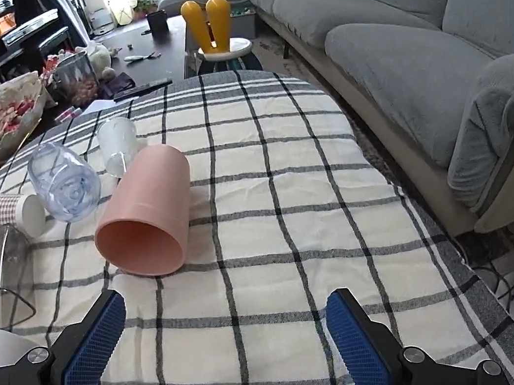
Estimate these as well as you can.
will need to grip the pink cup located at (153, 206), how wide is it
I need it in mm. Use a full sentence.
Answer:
The width across the pink cup located at (153, 206) works out to 65 millimetres.
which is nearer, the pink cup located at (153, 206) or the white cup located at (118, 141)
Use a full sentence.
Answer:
Between the pink cup located at (153, 206) and the white cup located at (118, 141), the one more in the foreground is the pink cup.
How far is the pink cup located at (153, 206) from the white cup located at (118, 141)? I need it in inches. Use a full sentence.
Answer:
Measured point to point, the pink cup located at (153, 206) and the white cup located at (118, 141) are 6.1 inches apart.
